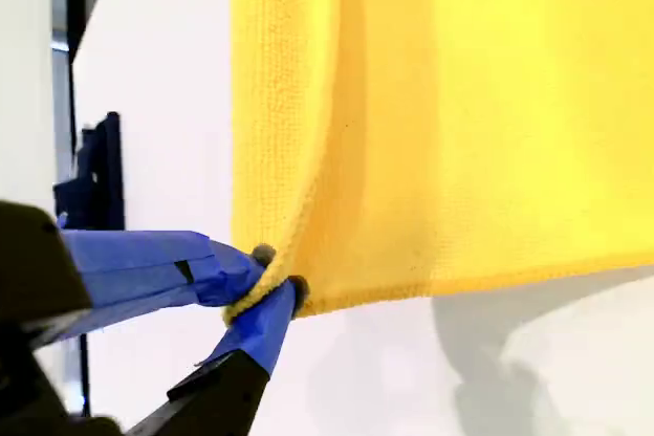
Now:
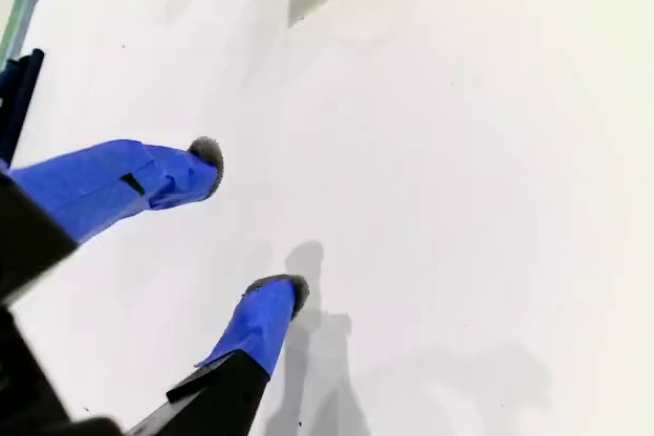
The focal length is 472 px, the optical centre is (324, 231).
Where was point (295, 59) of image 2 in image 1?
out of view
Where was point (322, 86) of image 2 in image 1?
out of view
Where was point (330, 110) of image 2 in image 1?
out of view
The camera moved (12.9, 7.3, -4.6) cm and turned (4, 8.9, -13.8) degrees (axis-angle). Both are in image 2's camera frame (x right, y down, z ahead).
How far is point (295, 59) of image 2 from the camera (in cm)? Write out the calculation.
Same point in image 1: out of view, so can't triangulate
Depth by eye ~ 21.8 cm
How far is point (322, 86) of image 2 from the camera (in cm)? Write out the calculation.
Same point in image 1: out of view, so can't triangulate
Depth by eye ~ 20.1 cm
